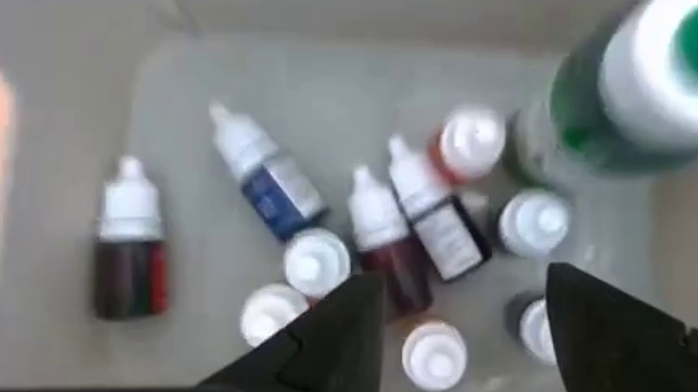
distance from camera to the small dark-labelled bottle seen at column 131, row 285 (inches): 6
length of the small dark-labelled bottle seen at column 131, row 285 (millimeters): 50
